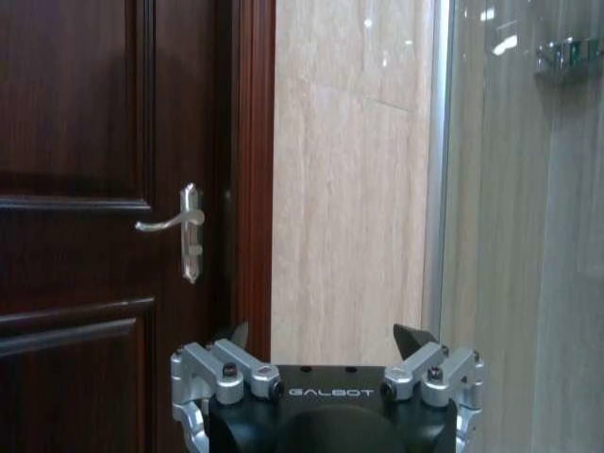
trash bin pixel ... No trash bin visible
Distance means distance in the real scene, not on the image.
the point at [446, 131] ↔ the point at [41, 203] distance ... 89cm
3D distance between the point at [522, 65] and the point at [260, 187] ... 114cm
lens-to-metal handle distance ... 59cm
